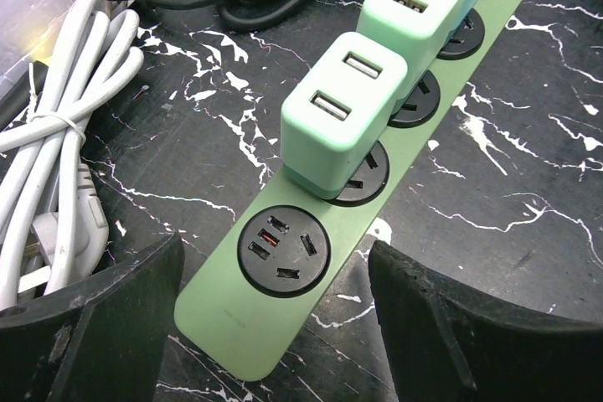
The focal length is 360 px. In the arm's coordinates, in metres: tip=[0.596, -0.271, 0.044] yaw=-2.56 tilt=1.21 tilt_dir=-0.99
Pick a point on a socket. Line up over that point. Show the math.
Socket: at (282, 244)
Going straight down, the gripper lands at: (274, 247)
Offset right in the image ≈ 0.003 m
Offset up in the image ≈ -0.001 m
Image right, in the arm's axes = (cos(yaw), sin(yaw)) = (cos(-2.56), sin(-2.56)) = (-0.836, -0.549)
Image up, in the arm's axes = (-sin(yaw), cos(yaw)) = (0.549, -0.836)
Move = offset right · image right + offset up · image up = 0.003 · (-0.836, -0.549) + (-0.001) · (0.549, -0.836) = (-0.003, -0.001) m
Goal = tip + move = (0.596, -0.271) + (-0.003, -0.001) = (0.593, -0.272) m
Length of the move = √((-0.003)² + (-0.001)²) = 0.003 m
Lined up before the move (within 0.02 m)? 0.003 < 0.02, so yes
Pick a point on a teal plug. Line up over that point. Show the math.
Teal plug: at (337, 108)
Going straight down, the gripper lands at: (274, 247)
Offset right in the image ≈ 0.020 m
Offset up in the image ≈ 0.030 m
Image right, in the arm's axes = (cos(yaw), sin(yaw)) = (cos(-2.56), sin(-2.56)) = (-0.836, -0.549)
Image up, in the arm's axes = (-sin(yaw), cos(yaw)) = (0.549, -0.836)
Move = offset right · image right + offset up · image up = 0.020 · (-0.836, -0.549) + 0.030 · (0.549, -0.836) = (0.000, -0.036) m
Goal = tip + move = (0.596, -0.271) + (0.000, -0.036) = (0.596, -0.307) m
Length of the move = √(0.000² + (-0.036)²) = 0.036 m
Lined up before the move (within 0.02 m)? 0.036 ≥ 0.02, so no
